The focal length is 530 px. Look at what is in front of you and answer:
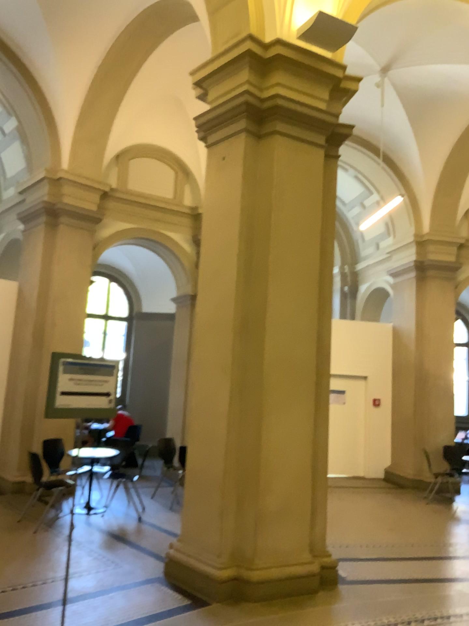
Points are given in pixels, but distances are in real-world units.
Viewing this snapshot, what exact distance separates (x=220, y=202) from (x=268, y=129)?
0.80 metres

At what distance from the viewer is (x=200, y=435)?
454 centimetres

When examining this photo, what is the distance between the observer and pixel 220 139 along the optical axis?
190 inches

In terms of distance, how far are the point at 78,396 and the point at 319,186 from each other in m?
2.97

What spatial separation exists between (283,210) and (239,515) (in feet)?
8.71

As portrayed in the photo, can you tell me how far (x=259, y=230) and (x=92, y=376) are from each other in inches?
80.5

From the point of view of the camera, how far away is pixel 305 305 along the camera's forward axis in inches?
189

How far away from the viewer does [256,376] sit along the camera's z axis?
4.48 metres

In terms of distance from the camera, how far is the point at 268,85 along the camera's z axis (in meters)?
4.83

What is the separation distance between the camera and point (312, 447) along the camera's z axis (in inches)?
189

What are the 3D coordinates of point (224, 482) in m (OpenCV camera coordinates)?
(-0.07, 1.47, 4.41)

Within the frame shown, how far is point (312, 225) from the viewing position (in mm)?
4871

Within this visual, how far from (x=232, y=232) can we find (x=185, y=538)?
264cm

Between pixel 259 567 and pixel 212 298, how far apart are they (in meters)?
2.26

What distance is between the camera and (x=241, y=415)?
4.47m

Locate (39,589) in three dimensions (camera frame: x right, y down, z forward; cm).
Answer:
(-151, 220, 409)

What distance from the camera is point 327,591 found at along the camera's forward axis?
14.6 feet

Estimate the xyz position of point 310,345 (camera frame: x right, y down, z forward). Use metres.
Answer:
(0.70, 0.35, 4.82)
